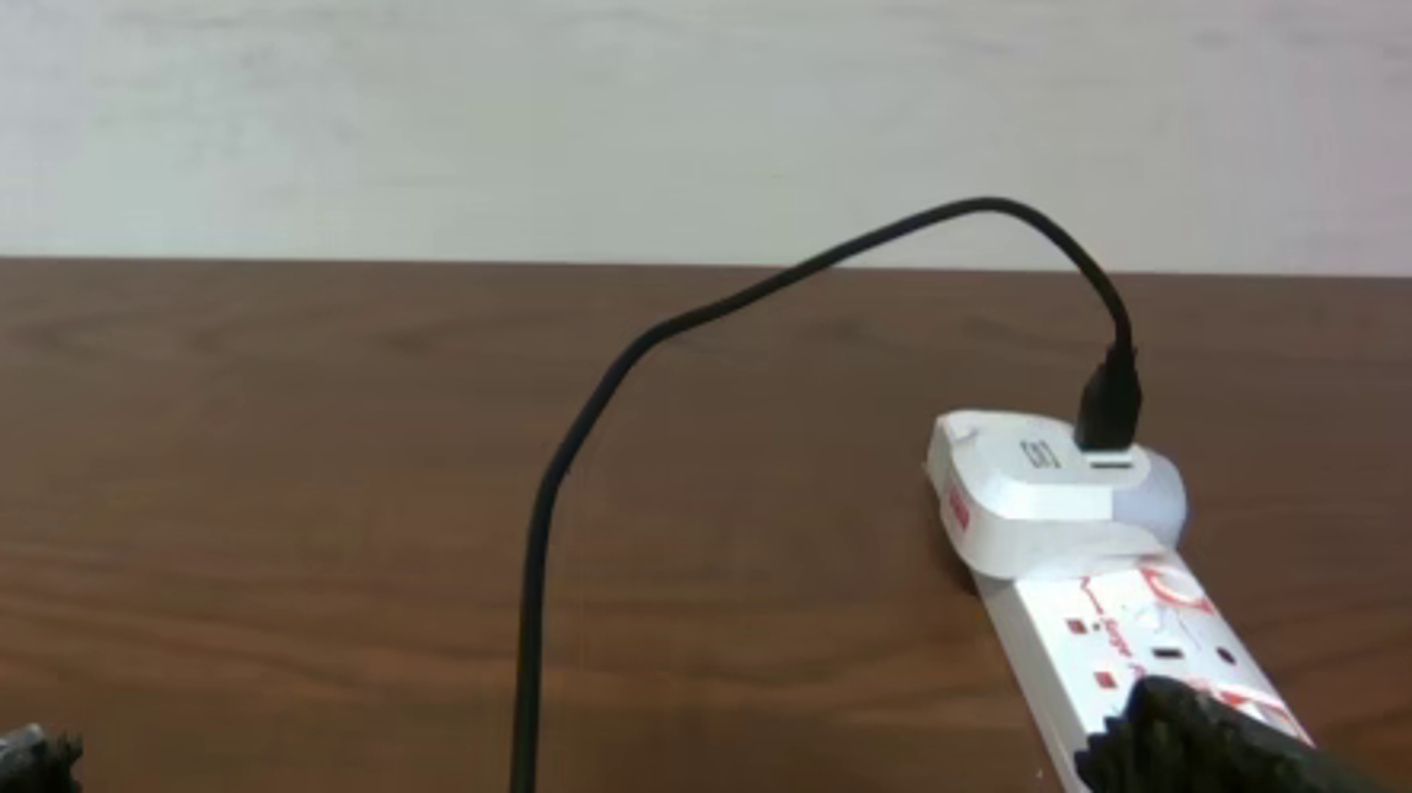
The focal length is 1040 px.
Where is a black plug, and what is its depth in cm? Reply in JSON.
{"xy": [1110, 409], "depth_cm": 32.7}
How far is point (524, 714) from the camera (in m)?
0.320
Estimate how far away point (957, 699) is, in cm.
32.2
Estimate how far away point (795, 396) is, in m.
0.484
